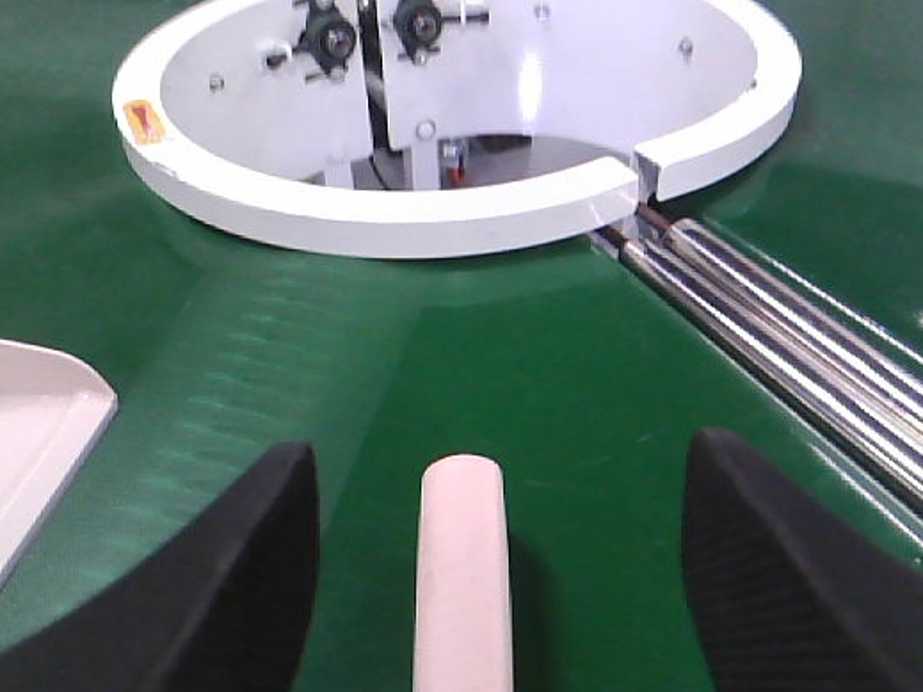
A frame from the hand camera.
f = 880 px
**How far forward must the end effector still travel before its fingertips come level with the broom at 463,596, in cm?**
19 cm or so.

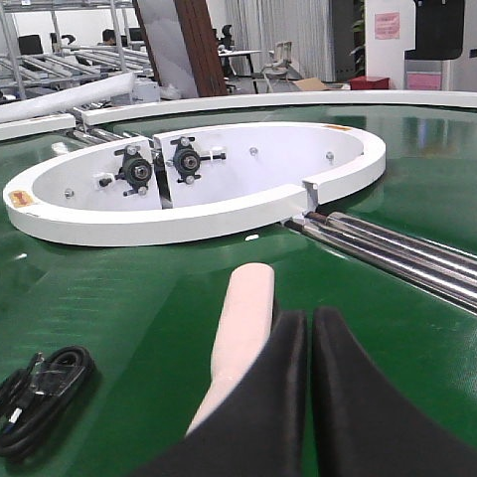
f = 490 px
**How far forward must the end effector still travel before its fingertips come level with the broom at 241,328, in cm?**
19 cm or so.

